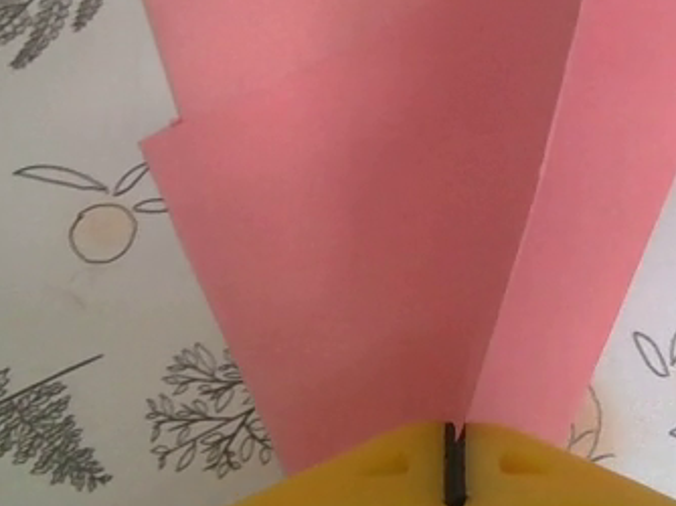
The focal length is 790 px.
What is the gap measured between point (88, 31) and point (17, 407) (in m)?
0.05

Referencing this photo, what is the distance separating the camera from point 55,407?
11.1cm

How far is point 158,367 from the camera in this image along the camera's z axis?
111 millimetres

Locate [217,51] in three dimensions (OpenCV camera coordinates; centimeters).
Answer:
(-1.6, -2.8, 10.9)

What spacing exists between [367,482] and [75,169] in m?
0.06

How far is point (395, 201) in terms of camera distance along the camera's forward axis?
10.9cm

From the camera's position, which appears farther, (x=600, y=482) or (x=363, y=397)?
(x=363, y=397)

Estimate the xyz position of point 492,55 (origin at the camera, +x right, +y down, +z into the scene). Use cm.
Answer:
(2.2, -2.8, 10.8)

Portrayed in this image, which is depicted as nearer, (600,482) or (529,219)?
(600,482)

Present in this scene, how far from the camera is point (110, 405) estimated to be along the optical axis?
111 mm

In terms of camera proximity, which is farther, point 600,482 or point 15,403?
point 15,403

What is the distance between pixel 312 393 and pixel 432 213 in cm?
2.9

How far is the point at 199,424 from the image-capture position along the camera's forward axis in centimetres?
11.1

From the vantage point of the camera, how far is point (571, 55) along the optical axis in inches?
4.27

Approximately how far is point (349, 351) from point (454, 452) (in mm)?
30

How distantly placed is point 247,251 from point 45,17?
42mm

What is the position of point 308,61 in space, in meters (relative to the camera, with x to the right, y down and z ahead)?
(-0.004, -0.027, 0.109)

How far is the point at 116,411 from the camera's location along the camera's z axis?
4.36 inches

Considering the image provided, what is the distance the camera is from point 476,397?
11.0cm

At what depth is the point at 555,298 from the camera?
0.11 m

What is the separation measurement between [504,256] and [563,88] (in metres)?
0.03
